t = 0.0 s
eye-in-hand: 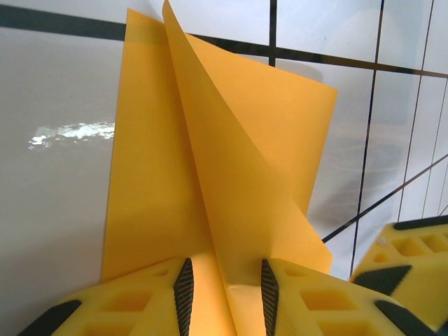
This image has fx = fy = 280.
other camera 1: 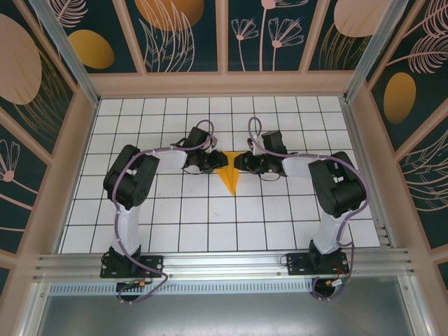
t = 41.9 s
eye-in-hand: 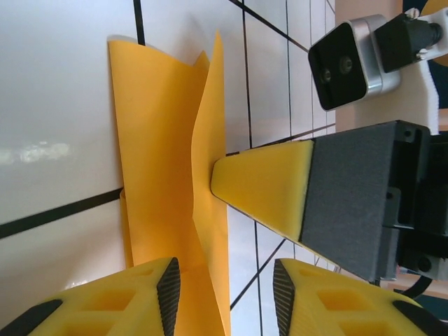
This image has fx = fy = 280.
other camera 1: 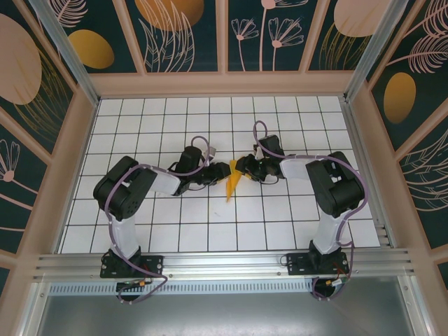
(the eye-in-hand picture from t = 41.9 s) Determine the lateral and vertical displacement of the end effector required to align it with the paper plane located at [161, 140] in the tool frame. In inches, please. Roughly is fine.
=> 1 inch left and 1 inch up, roughly.
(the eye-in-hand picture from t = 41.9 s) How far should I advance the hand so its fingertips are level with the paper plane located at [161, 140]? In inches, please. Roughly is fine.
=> Something like 2 inches.
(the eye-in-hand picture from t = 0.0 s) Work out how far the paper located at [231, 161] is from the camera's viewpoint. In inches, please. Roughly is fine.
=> It's roughly 3 inches from the lens.
